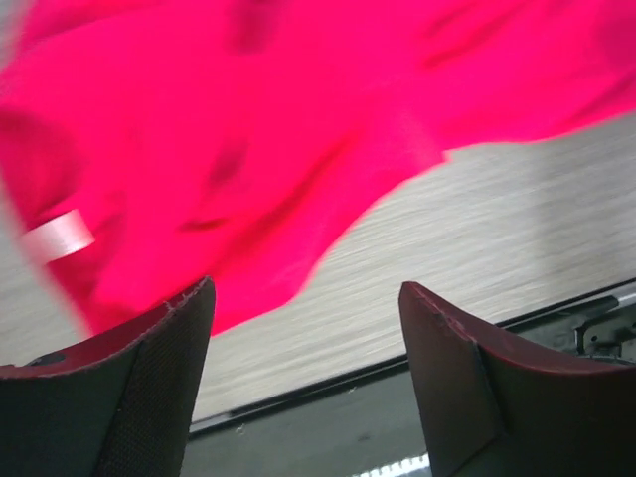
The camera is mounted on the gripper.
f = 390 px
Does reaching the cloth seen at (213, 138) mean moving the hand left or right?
left

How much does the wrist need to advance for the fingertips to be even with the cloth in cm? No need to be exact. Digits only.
14

